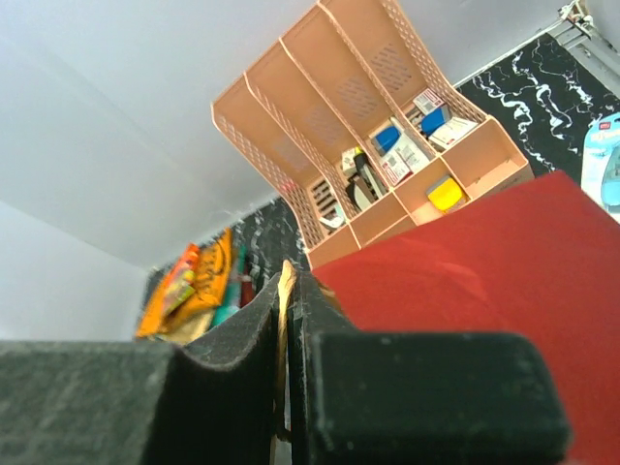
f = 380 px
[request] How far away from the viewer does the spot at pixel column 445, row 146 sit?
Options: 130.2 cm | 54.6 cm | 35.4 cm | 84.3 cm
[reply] 54.6 cm
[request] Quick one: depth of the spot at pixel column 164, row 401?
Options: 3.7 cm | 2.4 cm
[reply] 3.7 cm
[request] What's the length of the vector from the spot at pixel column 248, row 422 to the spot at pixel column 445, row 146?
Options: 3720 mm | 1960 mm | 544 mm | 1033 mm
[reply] 544 mm
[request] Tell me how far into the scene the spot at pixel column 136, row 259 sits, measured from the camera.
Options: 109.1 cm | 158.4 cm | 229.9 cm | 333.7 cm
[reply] 109.1 cm
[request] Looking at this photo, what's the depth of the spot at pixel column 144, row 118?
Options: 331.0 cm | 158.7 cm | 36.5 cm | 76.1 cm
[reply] 76.1 cm
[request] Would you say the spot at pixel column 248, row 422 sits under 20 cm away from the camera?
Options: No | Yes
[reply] Yes
